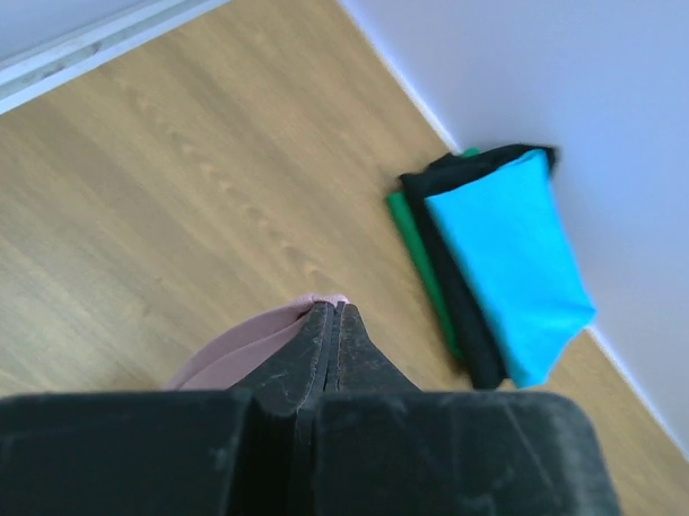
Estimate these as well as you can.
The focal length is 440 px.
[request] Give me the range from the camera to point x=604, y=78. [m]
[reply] Roughly 0.484 metres.
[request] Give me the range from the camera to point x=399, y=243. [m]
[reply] Roughly 0.519 metres.
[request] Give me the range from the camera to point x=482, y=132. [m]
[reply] Roughly 0.602 metres.
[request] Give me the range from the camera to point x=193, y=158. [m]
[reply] Roughly 0.399 metres.
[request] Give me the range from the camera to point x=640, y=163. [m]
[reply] Roughly 0.522 metres.
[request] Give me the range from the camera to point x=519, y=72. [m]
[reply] Roughly 0.527 metres.
